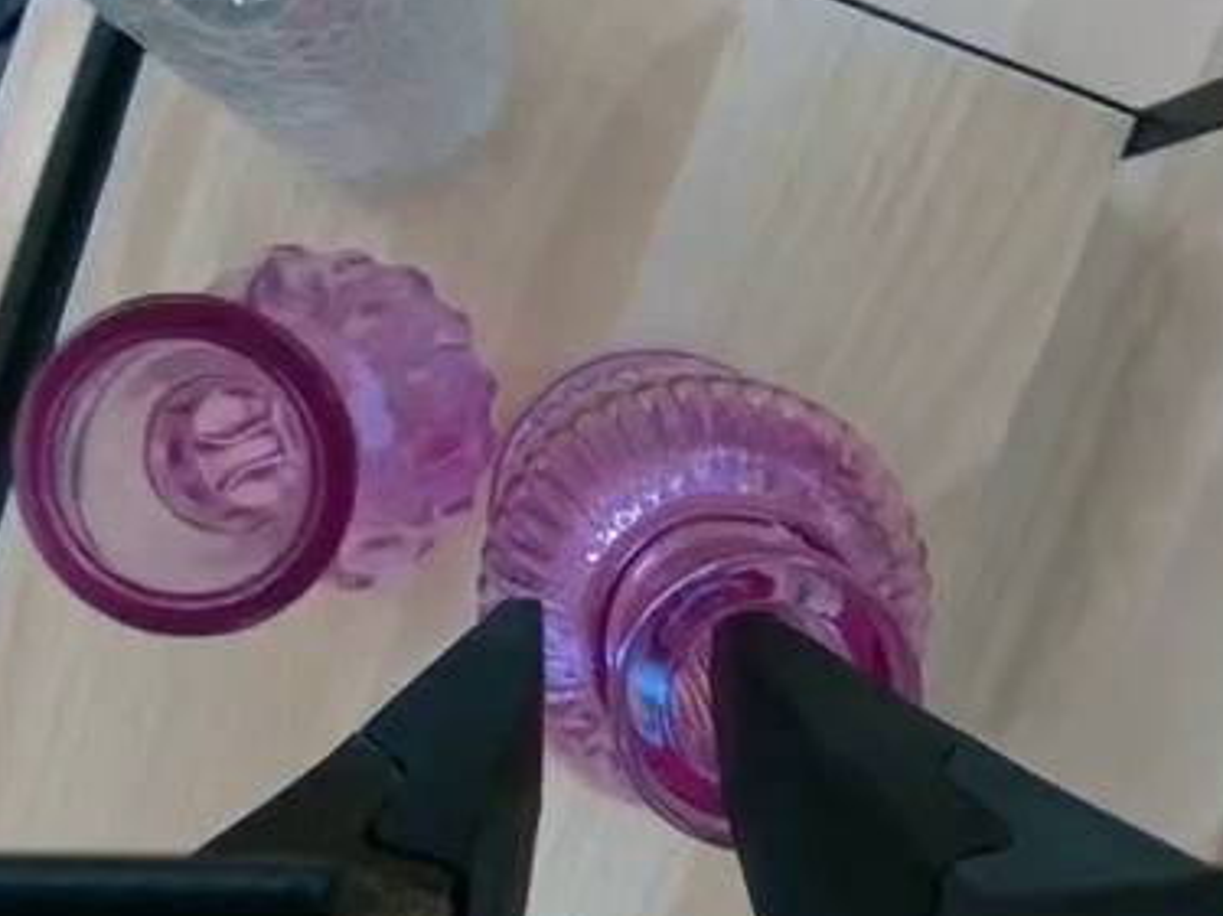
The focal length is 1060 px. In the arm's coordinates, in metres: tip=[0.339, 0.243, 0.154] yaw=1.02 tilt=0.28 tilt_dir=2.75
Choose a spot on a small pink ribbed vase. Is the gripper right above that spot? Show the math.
Small pink ribbed vase: pixel (702, 503)
Where the gripper would land: (642, 649)
Offset right in the image ≈ 0.008 m
Offset up in the image ≈ 0.014 m
Image right, in the arm's axes = (cos(yaw), sin(yaw)) = (cos(1.02), sin(1.02)) = (0.523, 0.852)
Image up, in the arm's axes = (-sin(yaw), cos(yaw)) = (-0.852, 0.523)
Move = offset right × image right + offset up × image up = 0.008 × (0.523, 0.852) + 0.014 × (-0.852, 0.523) = (-0.008, 0.014) m
New position = tip + move = (0.339, 0.243) + (-0.008, 0.014) = (0.331, 0.257) m
Distance to move = √((-0.008)² + 0.014²) = 0.016 m
Lined up (within 0.02 m)? 0.016 < 0.02, so yes
